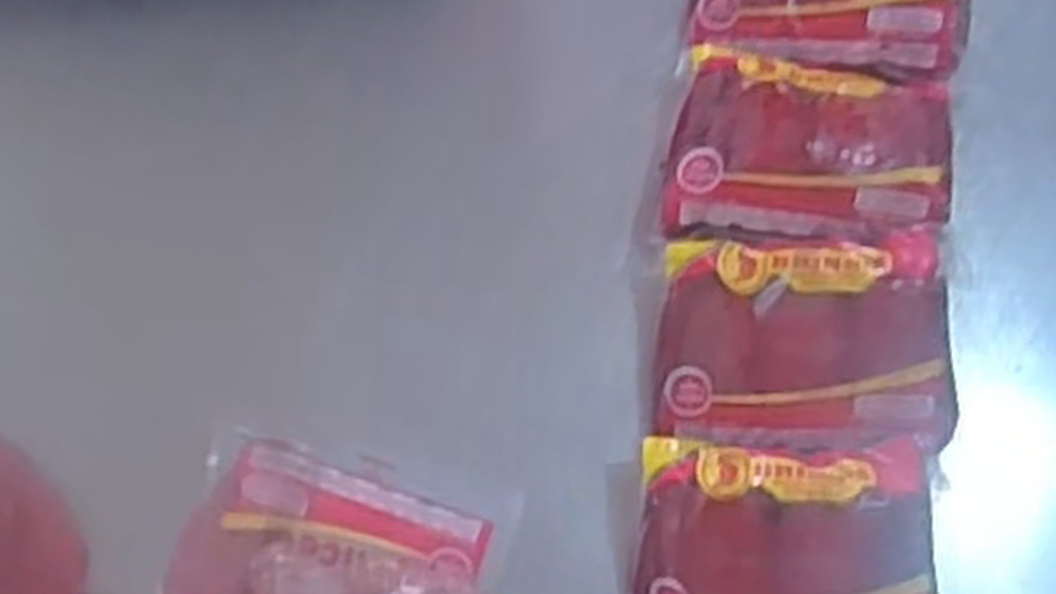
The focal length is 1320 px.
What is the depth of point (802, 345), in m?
0.598
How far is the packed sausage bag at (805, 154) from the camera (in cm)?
64.2
